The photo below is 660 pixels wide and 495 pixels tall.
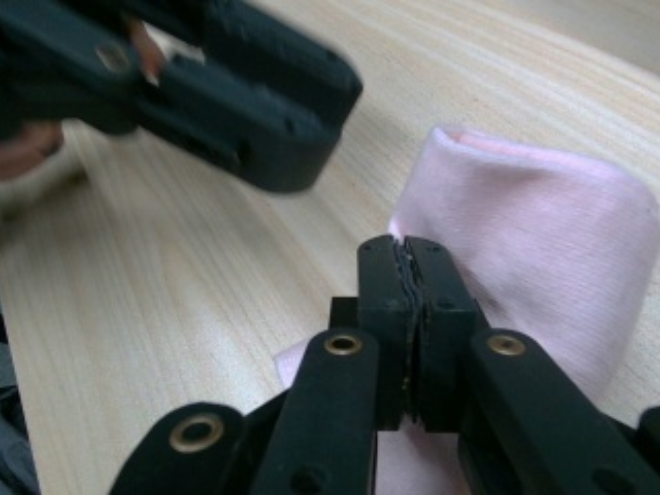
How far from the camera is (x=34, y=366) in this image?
0.163m

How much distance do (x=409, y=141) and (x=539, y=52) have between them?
0.057m

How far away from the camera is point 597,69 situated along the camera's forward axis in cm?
14.4

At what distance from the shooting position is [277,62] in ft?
0.353

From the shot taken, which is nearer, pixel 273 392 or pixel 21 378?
pixel 273 392

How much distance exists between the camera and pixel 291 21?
8.27 inches

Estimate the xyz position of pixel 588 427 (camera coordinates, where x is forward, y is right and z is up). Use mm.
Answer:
(49, 29, -21)

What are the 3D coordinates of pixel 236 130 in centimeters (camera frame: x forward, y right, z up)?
(10.2, -2.1, 2.6)

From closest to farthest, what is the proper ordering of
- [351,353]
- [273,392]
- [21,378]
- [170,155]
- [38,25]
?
[351,353] → [38,25] → [273,392] → [21,378] → [170,155]

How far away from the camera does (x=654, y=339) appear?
0.338 ft

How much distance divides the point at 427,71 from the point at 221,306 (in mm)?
114

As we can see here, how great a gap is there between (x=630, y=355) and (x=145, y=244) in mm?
160

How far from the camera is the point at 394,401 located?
77 millimetres

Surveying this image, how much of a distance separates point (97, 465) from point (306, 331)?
7.3 cm

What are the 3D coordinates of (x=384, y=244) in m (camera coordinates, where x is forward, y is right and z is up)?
(0.093, 0.012, 0.001)

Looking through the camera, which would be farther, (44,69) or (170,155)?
(170,155)

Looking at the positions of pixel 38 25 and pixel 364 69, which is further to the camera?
pixel 364 69

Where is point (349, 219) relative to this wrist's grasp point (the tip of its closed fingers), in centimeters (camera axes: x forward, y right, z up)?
(3.7, -1.0, 1.6)

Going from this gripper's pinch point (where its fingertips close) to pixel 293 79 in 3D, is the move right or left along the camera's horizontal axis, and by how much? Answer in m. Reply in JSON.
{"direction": "left", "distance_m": 0.025}

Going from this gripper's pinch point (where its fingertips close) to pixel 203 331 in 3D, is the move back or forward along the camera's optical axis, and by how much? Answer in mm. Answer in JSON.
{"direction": "forward", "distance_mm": 35}

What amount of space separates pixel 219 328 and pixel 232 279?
0.056ft

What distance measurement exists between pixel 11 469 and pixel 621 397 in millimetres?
225

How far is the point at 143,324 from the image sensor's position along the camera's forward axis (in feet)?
0.511

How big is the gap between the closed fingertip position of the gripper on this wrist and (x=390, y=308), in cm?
3.9

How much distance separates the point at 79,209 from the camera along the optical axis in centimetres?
19.5

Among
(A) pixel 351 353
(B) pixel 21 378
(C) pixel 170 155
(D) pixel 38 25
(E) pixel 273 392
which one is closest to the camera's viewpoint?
(A) pixel 351 353

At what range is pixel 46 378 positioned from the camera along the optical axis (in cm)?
15.9
